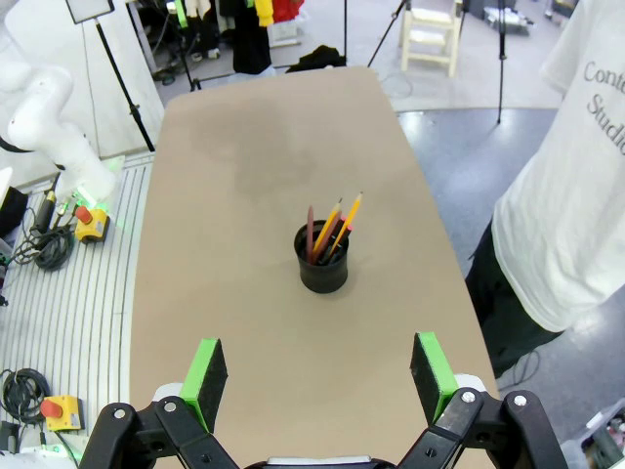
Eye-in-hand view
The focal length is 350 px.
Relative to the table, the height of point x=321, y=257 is 51 mm.
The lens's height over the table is 549 mm.
